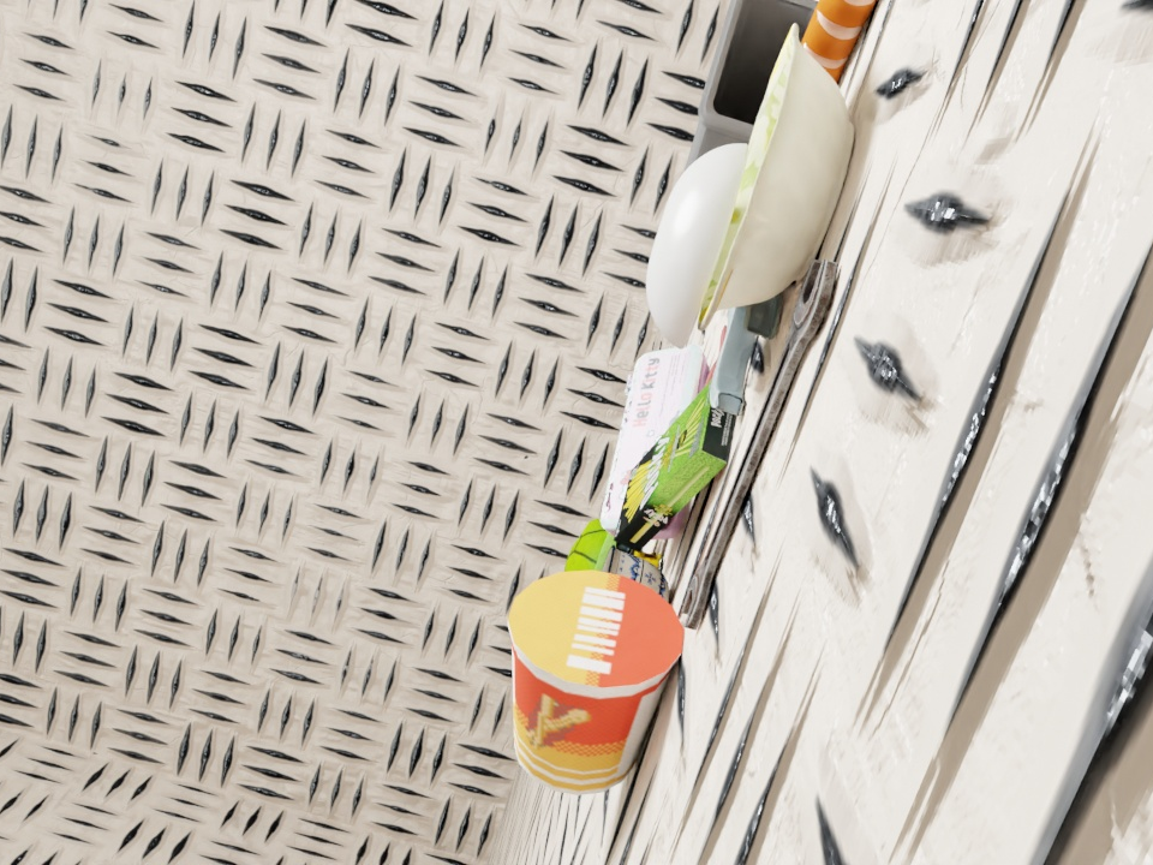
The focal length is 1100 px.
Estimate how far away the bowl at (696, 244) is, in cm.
77.8
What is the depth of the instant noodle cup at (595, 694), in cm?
81.0
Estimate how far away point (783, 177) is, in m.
0.72
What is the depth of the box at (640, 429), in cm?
104.4
